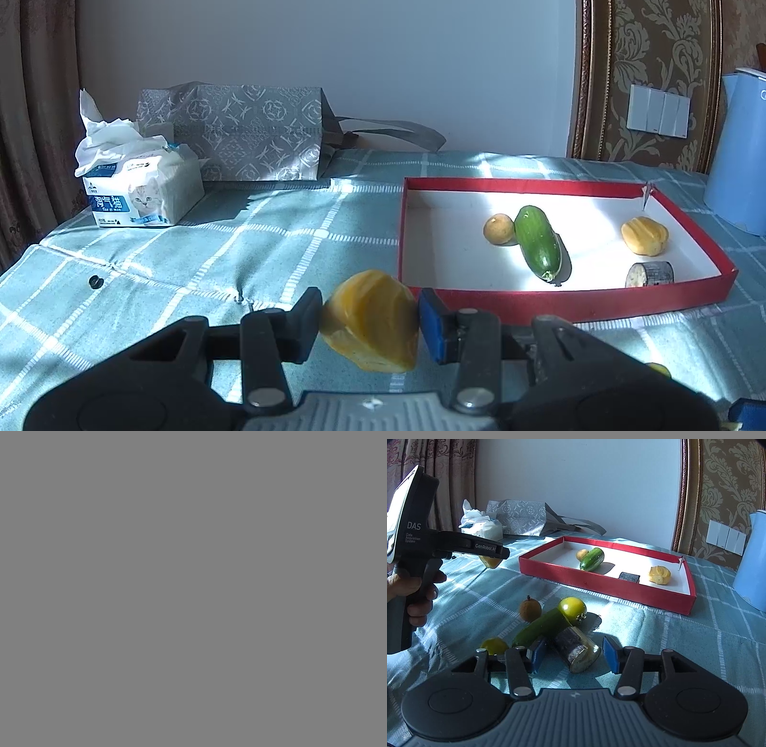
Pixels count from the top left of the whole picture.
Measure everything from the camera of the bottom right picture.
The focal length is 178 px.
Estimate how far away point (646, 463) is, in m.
0.519
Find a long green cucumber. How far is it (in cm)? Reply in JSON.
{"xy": [541, 627], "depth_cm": 17.2}
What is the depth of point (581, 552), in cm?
37.0
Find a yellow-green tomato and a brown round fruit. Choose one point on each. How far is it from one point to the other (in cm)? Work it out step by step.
Yellow-green tomato: pixel (573, 607), depth ≈ 20.5 cm
Brown round fruit: pixel (530, 610), depth ≈ 21.2 cm
Difference in the image plane ≈ 5.2 cm
Depth difference = 21.2 - 20.5 = 0.7 cm
Total distance = √(difference in the image plane² + depth difference²) = √(5.2² + 0.7²) = 5.2 cm
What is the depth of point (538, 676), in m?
0.155
